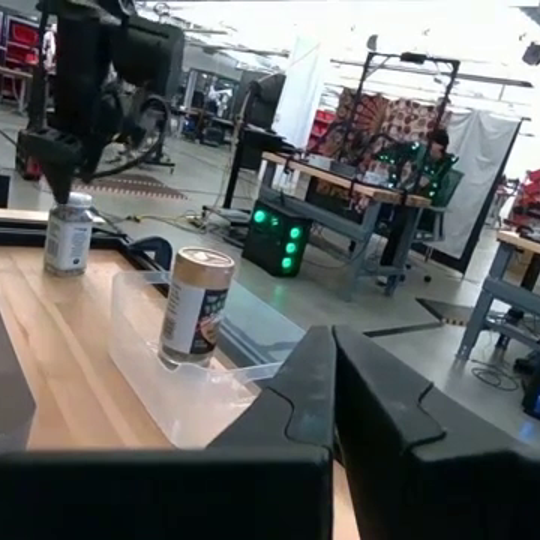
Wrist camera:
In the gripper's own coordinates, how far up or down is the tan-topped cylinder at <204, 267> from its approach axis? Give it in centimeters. It's 10.8cm down in the gripper's frame.
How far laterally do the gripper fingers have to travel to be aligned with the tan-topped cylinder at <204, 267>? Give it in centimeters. My estimate is 8.1cm left.
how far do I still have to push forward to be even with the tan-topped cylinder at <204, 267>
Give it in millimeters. 347mm forward.
